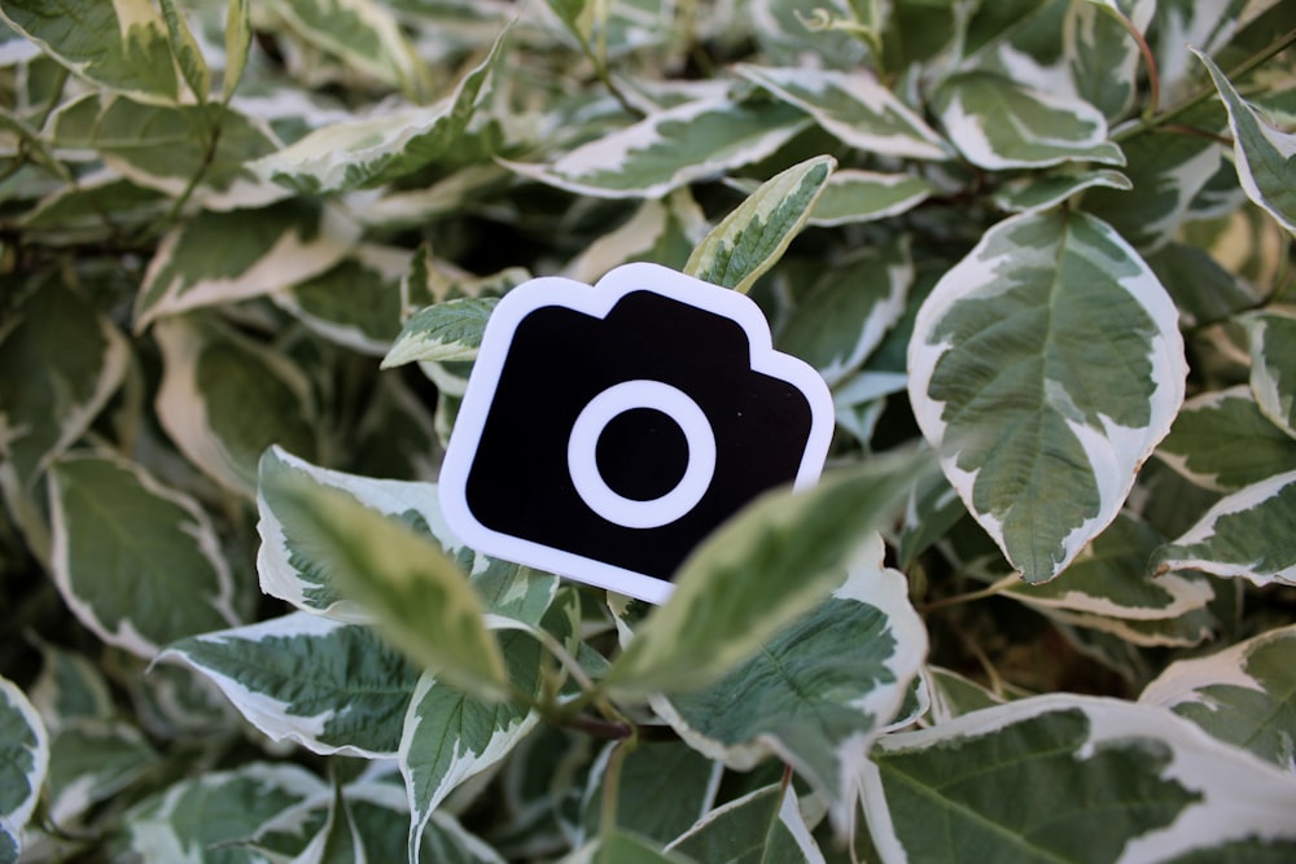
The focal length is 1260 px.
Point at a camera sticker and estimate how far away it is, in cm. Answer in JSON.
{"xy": [624, 424], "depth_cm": 18.9}
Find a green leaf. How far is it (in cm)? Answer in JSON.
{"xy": [1046, 381], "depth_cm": 22.2}
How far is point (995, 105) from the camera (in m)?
0.26
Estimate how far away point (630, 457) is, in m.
0.19
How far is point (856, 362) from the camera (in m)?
0.26
